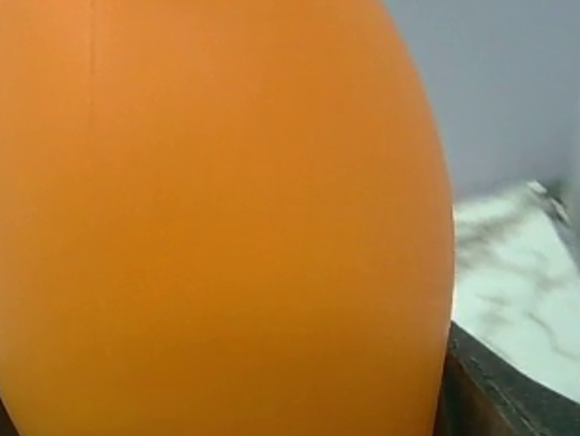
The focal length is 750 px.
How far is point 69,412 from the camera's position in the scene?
89 mm

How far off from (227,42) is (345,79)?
0.049ft

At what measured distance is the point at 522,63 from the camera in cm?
58.9

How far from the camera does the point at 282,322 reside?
85mm

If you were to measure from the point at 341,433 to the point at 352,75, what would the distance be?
4.6 cm

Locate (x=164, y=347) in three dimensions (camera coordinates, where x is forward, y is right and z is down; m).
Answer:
(0.083, -0.014, 0.014)

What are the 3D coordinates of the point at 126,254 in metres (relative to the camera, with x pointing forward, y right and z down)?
(0.079, -0.017, 0.004)

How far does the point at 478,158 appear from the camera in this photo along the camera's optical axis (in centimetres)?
65.0

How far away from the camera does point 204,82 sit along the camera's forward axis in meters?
0.077

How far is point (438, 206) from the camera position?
101 millimetres

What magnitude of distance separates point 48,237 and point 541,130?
61.2 cm

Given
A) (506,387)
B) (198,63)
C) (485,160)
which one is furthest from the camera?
(485,160)

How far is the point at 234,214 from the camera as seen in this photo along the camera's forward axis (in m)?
0.080

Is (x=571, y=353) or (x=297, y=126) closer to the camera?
(x=297, y=126)

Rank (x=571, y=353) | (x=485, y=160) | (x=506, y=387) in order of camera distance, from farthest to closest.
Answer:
(x=485, y=160)
(x=571, y=353)
(x=506, y=387)

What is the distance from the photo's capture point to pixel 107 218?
78mm

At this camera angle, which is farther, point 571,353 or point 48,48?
point 571,353

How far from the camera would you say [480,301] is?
1.929 ft

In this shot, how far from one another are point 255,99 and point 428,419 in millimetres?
62

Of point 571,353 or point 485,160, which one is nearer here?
point 571,353

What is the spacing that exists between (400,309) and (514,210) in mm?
589

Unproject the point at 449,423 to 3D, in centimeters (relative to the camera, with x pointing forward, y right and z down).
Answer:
(12.6, 2.7, 3.5)
